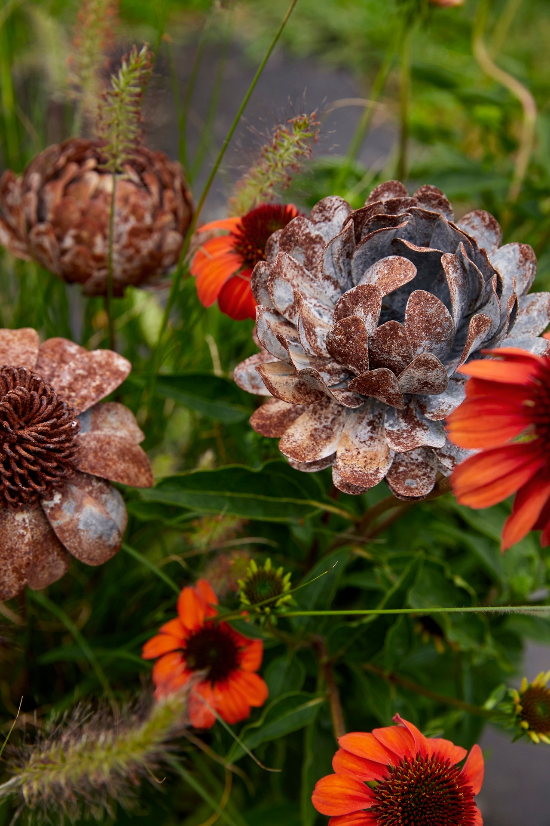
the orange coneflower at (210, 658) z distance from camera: 19.8 inches.
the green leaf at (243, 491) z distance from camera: 19.7 inches.
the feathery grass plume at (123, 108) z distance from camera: 18.7 inches.
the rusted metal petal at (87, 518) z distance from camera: 17.4 inches.
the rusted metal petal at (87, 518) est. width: 1.5 inches.
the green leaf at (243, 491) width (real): 1.2 inches.
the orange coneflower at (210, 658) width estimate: 3.2 inches.
